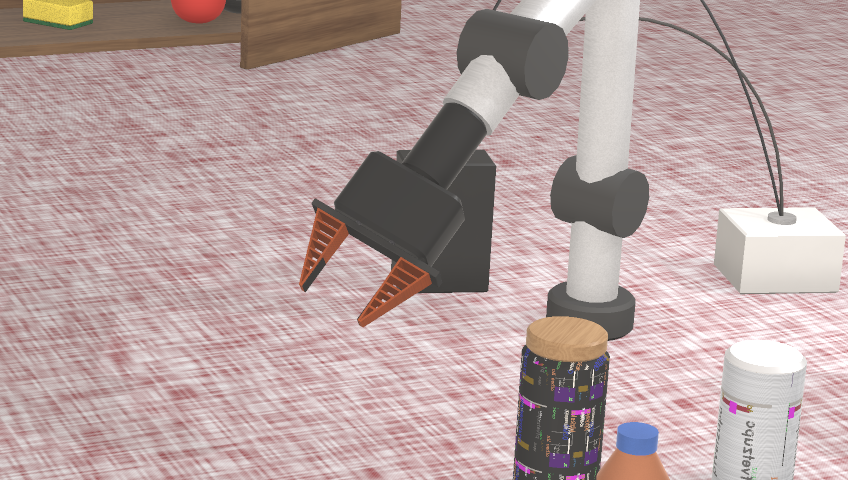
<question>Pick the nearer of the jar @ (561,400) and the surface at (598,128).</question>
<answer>The jar @ (561,400).</answer>
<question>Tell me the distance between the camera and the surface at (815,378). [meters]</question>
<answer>Roughly 1.98 m.</answer>
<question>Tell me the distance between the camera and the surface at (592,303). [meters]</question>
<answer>Roughly 2.04 m.</answer>
